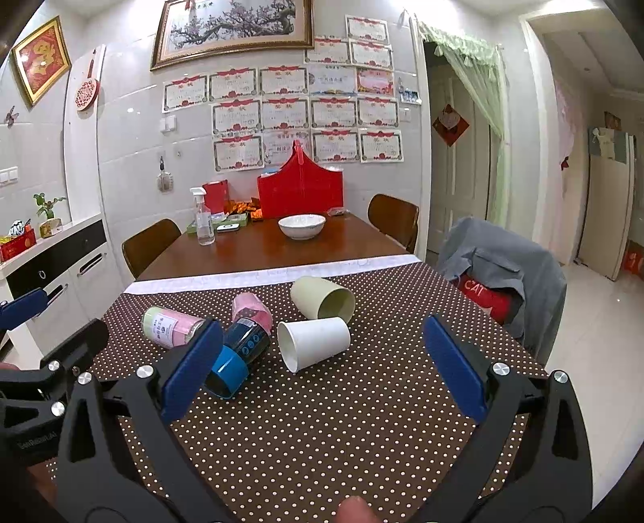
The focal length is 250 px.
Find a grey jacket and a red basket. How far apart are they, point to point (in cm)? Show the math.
Grey jacket: pixel (499, 258), depth ≈ 60.6 cm
Red basket: pixel (302, 188), depth ≈ 117.4 cm
Gap in the image plane ≈ 70.7 cm
Depth gap = 117.4 - 60.6 = 56.8 cm
Total distance = √(gap in the image plane² + depth gap²) = √(70.7² + 56.8²) = 90.7 cm
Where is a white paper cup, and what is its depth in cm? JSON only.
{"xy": [312, 342], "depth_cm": 30.4}
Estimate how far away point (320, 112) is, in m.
1.254
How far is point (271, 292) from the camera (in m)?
0.530
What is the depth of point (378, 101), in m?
1.291
